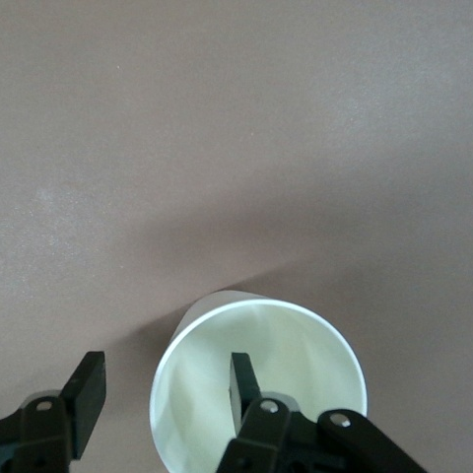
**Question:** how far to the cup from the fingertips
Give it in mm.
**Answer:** 68 millimeters

